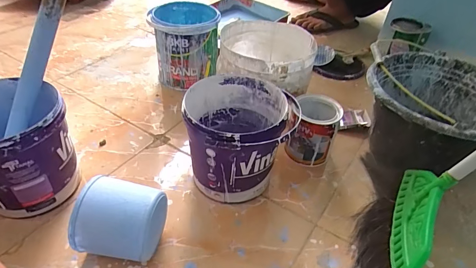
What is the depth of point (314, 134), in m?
0.669
